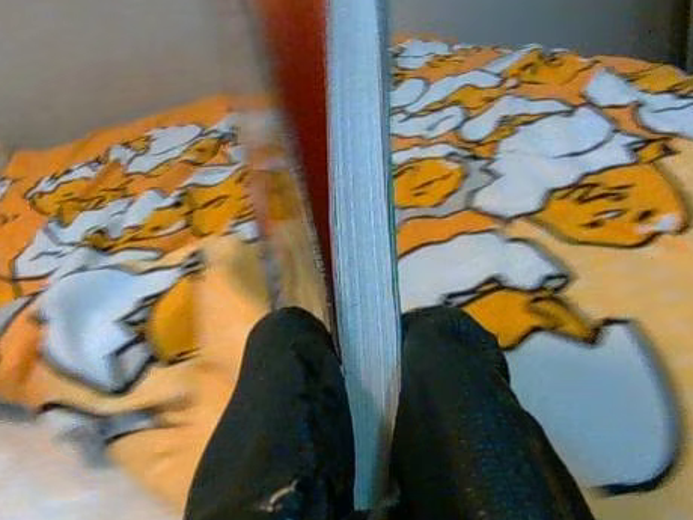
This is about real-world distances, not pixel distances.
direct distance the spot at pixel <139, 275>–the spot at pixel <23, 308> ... 9.3 cm
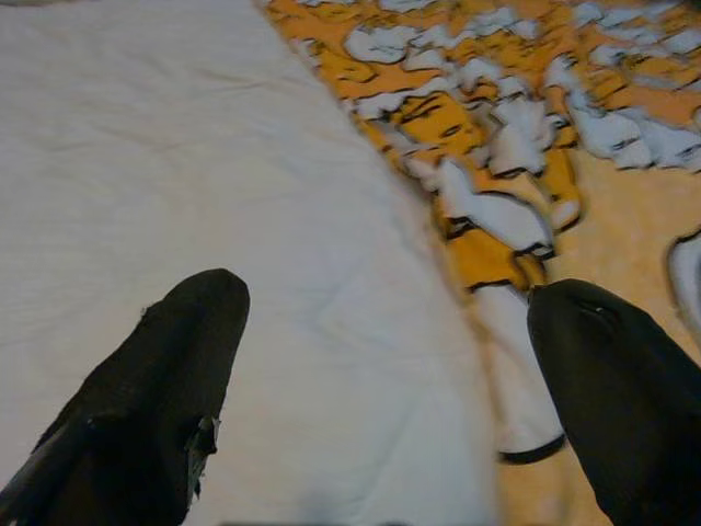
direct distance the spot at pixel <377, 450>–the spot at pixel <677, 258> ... 29.9 cm
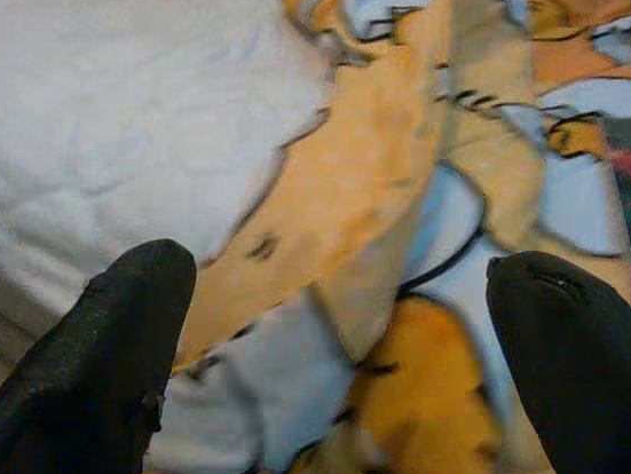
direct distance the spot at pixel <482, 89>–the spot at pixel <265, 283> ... 24.9 cm
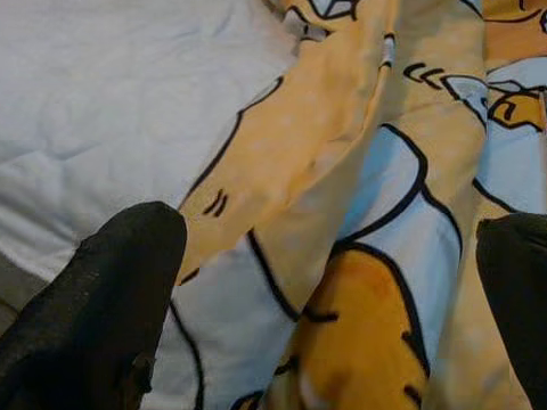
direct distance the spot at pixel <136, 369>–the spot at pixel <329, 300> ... 23.0 cm
